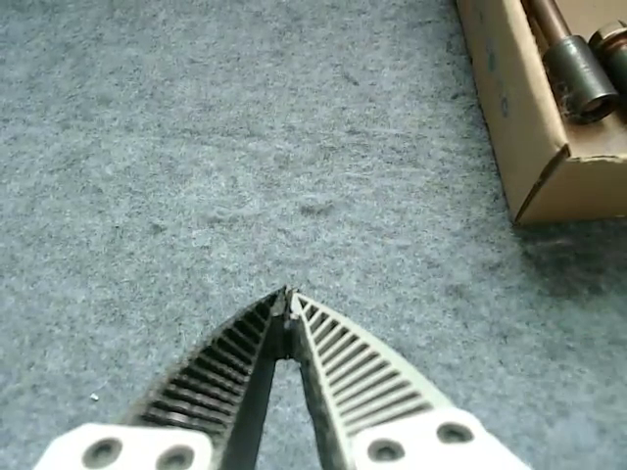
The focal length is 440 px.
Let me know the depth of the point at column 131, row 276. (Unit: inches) 7.5
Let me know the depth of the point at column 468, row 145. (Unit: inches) 7.6
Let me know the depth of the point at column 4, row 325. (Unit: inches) 7.4
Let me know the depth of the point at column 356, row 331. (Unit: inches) 4.1
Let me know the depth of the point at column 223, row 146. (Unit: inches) 8.3
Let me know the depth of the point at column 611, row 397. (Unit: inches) 5.7
